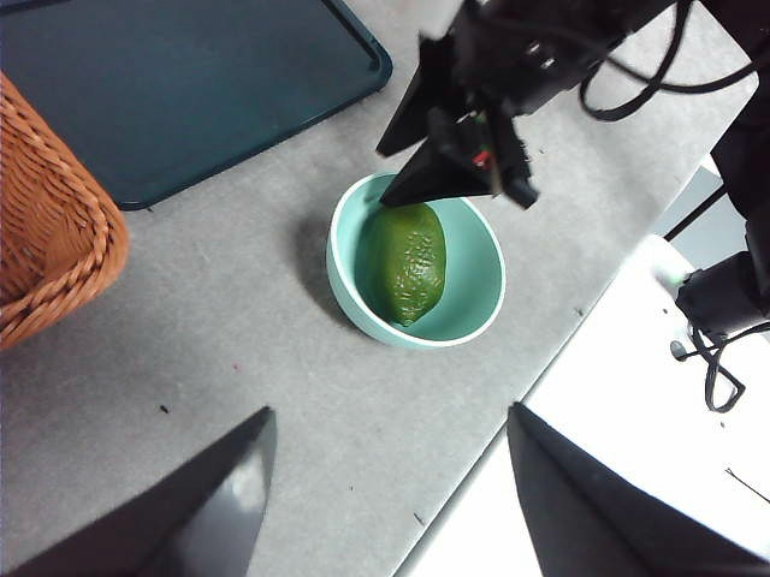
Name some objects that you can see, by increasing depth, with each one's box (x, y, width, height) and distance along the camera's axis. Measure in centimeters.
1. brown wicker basket: [0, 75, 129, 274], 26.8 cm
2. green avocado: [360, 203, 86, 124], 34.5 cm
3. dark blue tray: [0, 0, 392, 209], 36.3 cm
4. mint green bowl: [326, 173, 179, 176], 36.7 cm

